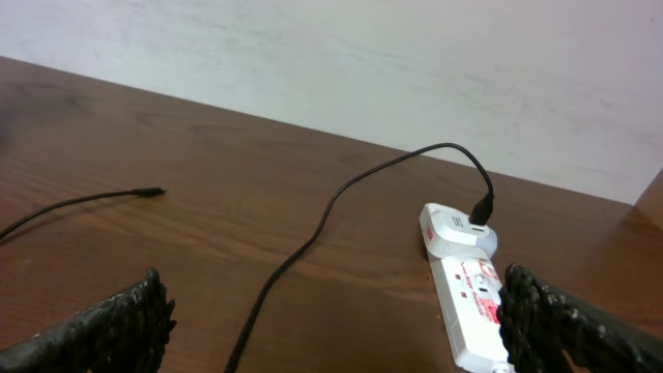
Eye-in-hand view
Q1. Estimate how far the white plug at (461, 242) sits to the left or right of the gripper tips. Give it in millimeters. No need to be exact.
A1. Taken left-right from the claw, the white plug at (461, 242) is located 133 millimeters right.

Q2. How much more must the gripper move forward for its fingers to be level with the white plug at (461, 242)? Give it in millimeters. No need to be exact.
A2. The approach-axis offset between the TCP and the white plug at (461, 242) is 213 millimeters.

